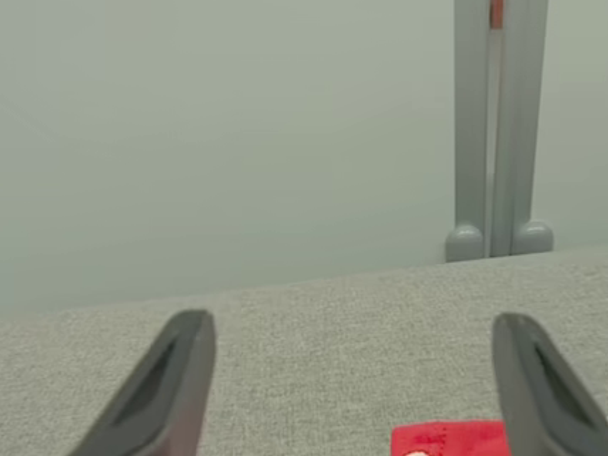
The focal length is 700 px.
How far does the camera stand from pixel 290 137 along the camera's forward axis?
655 mm

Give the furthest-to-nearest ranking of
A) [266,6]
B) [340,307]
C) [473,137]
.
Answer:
1. [473,137]
2. [266,6]
3. [340,307]

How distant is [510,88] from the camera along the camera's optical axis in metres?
0.64

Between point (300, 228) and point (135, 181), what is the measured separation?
163 millimetres

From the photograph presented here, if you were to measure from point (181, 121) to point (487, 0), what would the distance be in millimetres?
288

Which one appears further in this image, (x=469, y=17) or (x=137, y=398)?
(x=469, y=17)

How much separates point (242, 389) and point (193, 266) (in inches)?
16.45

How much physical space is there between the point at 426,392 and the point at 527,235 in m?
0.45

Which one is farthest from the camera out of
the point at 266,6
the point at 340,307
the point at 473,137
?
the point at 473,137

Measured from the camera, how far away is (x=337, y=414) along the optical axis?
27.7 cm

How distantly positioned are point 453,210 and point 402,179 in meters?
0.06

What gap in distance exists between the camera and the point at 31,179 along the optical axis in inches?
26.09

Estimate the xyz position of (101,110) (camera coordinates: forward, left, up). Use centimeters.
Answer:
(63.8, 17.8, 10.4)

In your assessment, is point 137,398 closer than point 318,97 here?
Yes

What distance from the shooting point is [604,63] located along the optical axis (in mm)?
628

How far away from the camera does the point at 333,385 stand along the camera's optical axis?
29.6 cm

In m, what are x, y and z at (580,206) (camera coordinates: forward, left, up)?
(0.690, -0.278, 0.021)

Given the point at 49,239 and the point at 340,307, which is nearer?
the point at 340,307

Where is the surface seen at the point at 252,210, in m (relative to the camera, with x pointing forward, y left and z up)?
(0.685, 0.049, 0.016)

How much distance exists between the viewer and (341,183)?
2.223ft

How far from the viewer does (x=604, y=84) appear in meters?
0.64

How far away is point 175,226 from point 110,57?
6.52 inches

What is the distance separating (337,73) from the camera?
24.94 inches
